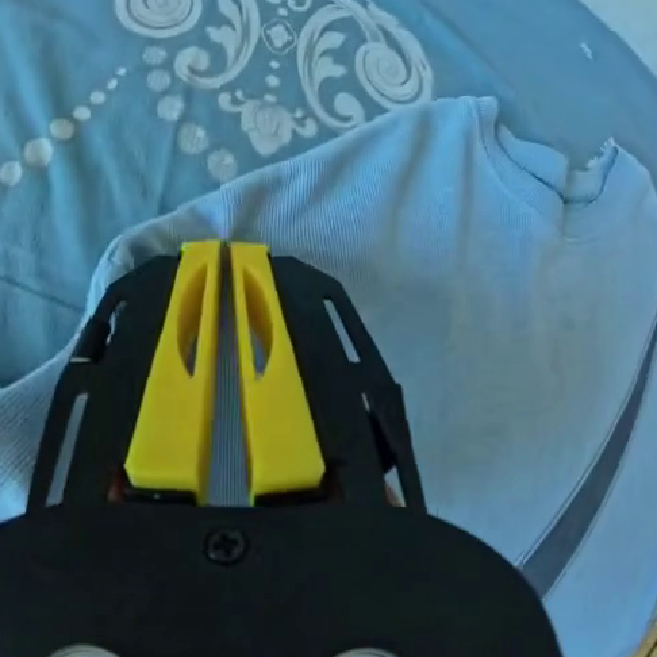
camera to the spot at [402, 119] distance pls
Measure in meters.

About 0.271 m.

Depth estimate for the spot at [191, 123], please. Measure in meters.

About 0.227 m.

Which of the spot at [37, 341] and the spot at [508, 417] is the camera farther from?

The spot at [508, 417].

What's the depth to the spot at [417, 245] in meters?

About 0.277 m.

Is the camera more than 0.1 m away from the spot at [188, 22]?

Yes.

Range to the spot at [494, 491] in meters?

About 0.306 m.

